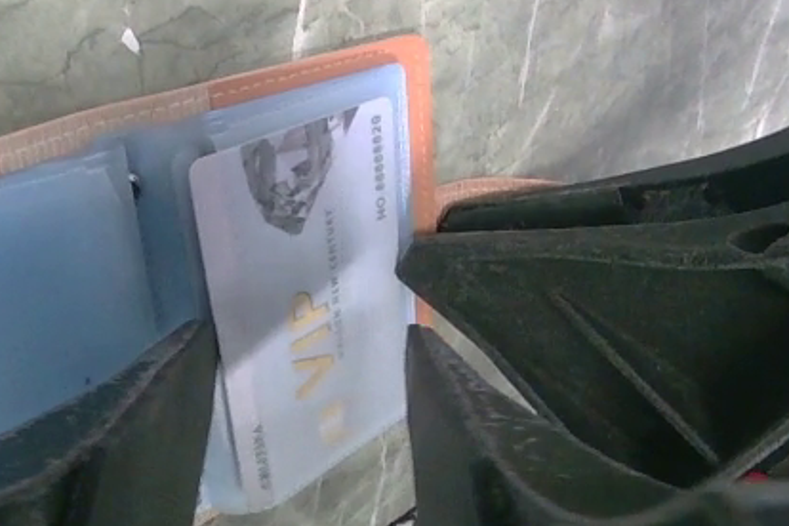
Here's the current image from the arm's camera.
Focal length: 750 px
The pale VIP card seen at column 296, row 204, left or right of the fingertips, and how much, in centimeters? Left 1.0 centimeters.
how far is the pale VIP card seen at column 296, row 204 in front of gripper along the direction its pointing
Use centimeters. 2.6 centimeters.
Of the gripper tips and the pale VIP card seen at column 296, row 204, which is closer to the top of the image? The pale VIP card seen at column 296, row 204.
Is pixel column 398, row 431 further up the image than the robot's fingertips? No.
